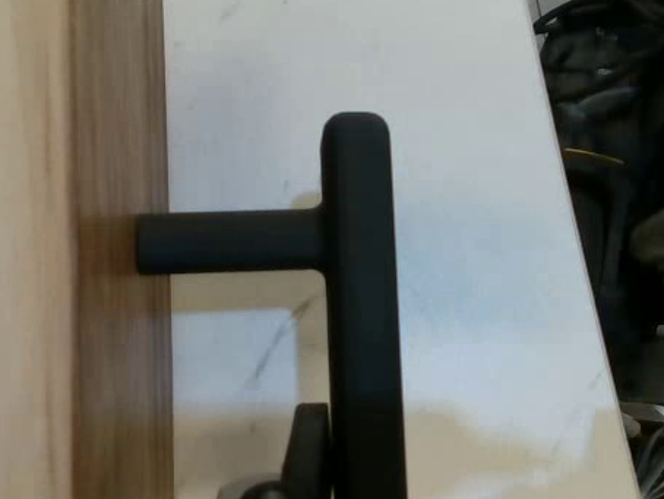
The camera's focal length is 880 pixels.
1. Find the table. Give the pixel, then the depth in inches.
x=378, y=24, 10.7 inches
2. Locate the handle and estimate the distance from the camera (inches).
x=359, y=289, 6.6 inches
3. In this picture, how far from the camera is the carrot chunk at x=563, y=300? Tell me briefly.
There isn't a carrot chunk in this view.
